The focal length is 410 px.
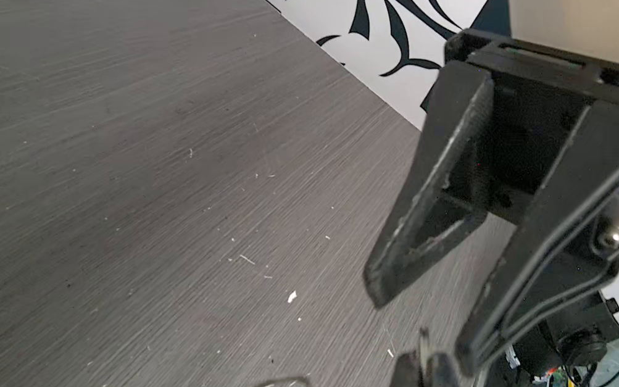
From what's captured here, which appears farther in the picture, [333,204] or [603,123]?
[333,204]

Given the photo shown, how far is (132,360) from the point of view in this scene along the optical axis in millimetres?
378

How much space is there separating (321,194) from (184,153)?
0.16 metres

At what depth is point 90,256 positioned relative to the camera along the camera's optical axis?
1.367ft

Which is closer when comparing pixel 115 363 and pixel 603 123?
pixel 603 123

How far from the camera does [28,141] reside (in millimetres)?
463

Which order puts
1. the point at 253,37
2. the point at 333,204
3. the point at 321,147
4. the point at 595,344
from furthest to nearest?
the point at 253,37 > the point at 321,147 > the point at 333,204 > the point at 595,344

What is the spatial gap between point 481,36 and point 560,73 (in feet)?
0.14

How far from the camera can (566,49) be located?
4.99 inches

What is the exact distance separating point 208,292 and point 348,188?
0.695ft

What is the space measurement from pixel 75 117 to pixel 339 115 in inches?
12.49

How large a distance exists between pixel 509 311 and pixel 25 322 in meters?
0.37

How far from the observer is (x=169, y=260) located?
43.3 centimetres

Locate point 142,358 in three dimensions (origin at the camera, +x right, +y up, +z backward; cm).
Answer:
(-11.9, -11.5, -38.2)

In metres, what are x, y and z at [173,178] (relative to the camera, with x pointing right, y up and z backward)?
(-0.132, 0.019, -0.487)

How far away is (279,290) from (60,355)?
16.4 cm

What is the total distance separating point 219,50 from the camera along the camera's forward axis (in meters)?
0.64

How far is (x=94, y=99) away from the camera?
515mm

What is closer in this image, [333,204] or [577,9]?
[577,9]

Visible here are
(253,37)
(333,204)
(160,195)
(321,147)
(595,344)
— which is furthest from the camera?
(253,37)

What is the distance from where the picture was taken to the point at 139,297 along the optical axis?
0.41 m

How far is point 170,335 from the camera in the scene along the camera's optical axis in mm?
396

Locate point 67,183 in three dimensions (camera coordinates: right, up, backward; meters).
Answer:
(-0.208, 0.014, -0.450)
